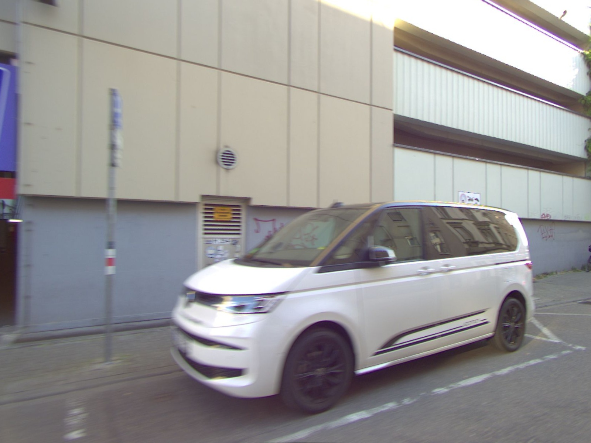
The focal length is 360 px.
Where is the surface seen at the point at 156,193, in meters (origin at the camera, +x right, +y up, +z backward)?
(-2.37, 0.46, -6.26)

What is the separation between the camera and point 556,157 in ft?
48.7

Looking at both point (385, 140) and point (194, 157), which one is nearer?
point (194, 157)

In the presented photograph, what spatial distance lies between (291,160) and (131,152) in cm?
302

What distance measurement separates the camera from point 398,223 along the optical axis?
14.2ft

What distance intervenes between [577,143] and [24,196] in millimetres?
17627

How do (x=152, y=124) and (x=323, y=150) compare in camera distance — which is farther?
(x=323, y=150)

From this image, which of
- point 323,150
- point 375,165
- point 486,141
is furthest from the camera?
point 486,141

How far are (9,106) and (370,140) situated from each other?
6779 mm

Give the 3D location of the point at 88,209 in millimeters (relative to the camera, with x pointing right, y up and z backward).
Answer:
(-3314, 179, -5893)

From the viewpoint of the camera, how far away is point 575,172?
14.8 meters

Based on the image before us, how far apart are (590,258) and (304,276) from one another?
15.8 meters

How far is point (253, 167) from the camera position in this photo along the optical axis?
280 inches

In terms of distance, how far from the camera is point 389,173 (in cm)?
894

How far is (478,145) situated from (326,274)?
11.5m

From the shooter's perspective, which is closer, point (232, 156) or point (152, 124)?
point (152, 124)

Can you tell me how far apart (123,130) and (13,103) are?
5.39 feet

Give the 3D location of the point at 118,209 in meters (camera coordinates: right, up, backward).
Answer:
(-2.93, 0.19, -6.09)

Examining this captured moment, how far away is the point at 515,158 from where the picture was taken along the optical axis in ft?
51.3

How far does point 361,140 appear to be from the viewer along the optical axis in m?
8.47

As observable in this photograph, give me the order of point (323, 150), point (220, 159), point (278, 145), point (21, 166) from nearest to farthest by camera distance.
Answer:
point (21, 166), point (220, 159), point (278, 145), point (323, 150)

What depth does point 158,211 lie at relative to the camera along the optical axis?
252 inches

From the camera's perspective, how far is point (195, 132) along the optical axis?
6.59m
